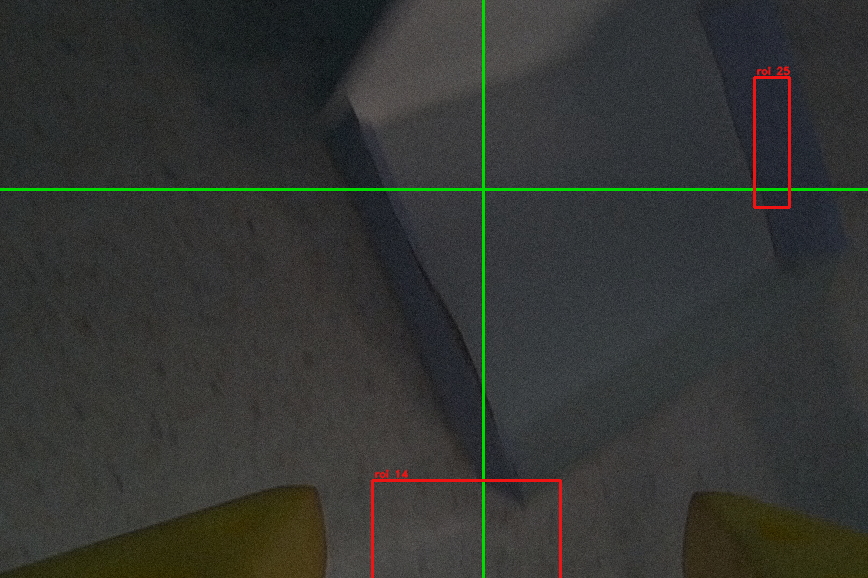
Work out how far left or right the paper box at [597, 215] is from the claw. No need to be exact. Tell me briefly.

Around 4 centimeters to the right.

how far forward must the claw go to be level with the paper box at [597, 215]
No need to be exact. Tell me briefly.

About 22 centimeters along the axis.

